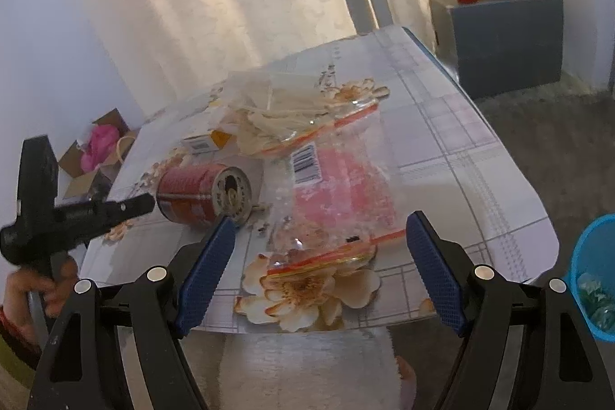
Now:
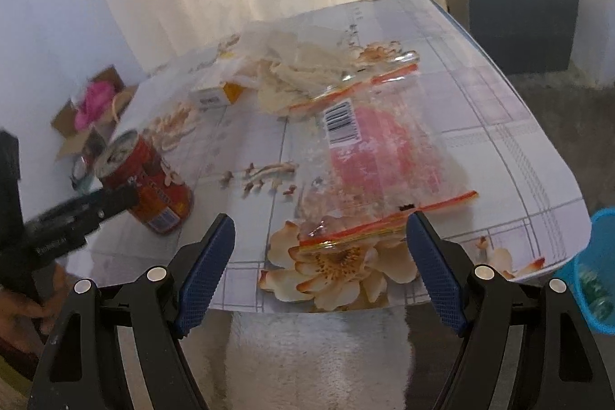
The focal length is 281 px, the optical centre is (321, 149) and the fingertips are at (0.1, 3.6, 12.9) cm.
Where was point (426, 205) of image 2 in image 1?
[378, 237]
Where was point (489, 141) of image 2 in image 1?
[449, 170]
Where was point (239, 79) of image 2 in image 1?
[223, 126]
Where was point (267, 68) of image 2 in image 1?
[245, 116]
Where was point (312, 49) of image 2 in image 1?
[285, 95]
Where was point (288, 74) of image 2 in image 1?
[261, 121]
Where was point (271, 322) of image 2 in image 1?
[257, 341]
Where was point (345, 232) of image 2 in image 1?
[307, 262]
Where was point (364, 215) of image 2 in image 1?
[323, 247]
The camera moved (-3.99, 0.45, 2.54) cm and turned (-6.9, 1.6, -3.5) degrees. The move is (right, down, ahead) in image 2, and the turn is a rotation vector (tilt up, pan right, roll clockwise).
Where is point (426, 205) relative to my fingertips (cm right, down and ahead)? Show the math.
Same point in image 1: (378, 237)
Lens distortion: small
Corrected for the turn = (378, 237) rotated by (6.9, -1.6, 3.5) degrees = (364, 204)
Shift in x = 364 − 426 = -62 px
Pixels from centre = 364 − 321 = 43 px
Depth = (focal length × move right − pixels from centre × move ahead) ÷ shift = (281 × (-3.99) − 43 × 2.54) ÷ (-62) = (-1121.19 − 109.22) ÷ (-62) = -1230.41 ÷ (-62) = 19.8 cm
Right of the camera ≈ 7.9 cm
Down from the camera ≈ 4.2 cm
From the fingertips = (right, down, depth) − fingertips = (7.9, 4.2, 19.8) − (0.1, 3.6, 12.9) = (7.8, 0.6, 6.9) cm
Is that point where the fingertips would close? no
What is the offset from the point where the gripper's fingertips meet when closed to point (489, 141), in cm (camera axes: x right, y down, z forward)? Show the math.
Same point in image 1: (449, 170)
Lens distortion: too large to triangulate
Estimated depth ≈ 21.8 cm
Right of the camera ≈ 15.0 cm
Down from the camera ≈ -0.8 cm
From the fingertips = (right, down, depth) − fingertips = (15.0, -0.8, 21.8) − (0.1, 3.6, 12.9) = (14.9, -4.4, 8.9) cm
Is that point where the fingertips would close? no
